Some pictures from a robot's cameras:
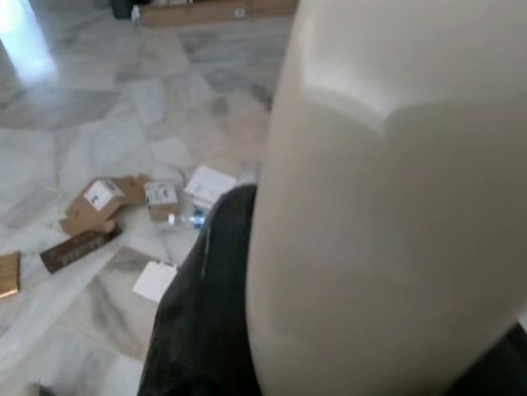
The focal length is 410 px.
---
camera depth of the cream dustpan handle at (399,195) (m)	0.06
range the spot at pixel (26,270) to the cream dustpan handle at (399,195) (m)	1.13
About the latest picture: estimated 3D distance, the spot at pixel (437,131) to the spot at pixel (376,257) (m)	0.02
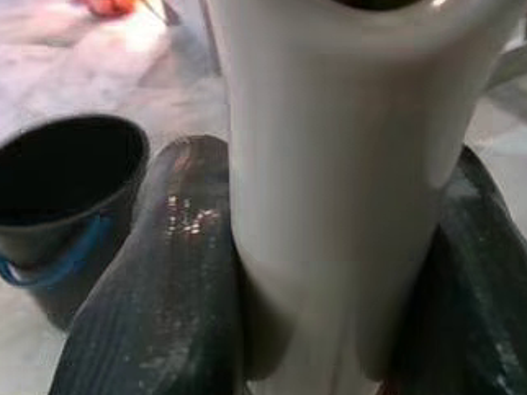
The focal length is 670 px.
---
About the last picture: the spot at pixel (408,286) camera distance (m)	0.07
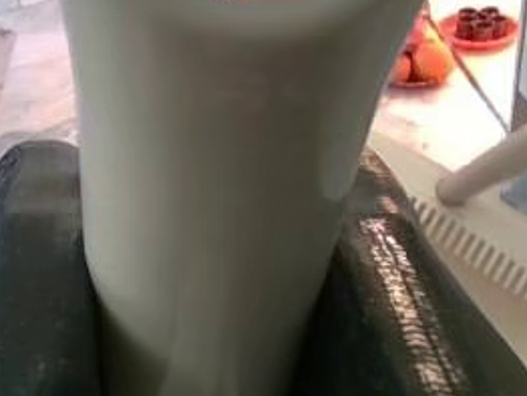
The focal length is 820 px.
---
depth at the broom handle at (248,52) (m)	0.06
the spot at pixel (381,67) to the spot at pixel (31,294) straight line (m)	0.03
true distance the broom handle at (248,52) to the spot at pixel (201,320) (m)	0.02
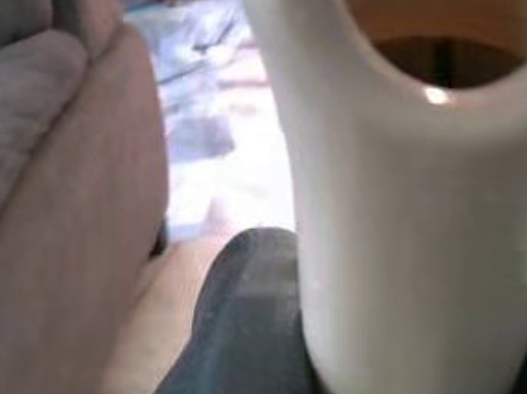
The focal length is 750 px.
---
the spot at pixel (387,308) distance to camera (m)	0.06
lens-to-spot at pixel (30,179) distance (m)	0.93
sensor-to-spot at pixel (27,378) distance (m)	0.88
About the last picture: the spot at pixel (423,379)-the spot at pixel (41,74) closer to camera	spot at pixel (423,379)
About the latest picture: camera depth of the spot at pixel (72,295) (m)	0.99
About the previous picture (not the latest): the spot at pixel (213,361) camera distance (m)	0.07
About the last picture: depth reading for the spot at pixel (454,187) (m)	0.06
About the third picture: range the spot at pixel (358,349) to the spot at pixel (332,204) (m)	0.01
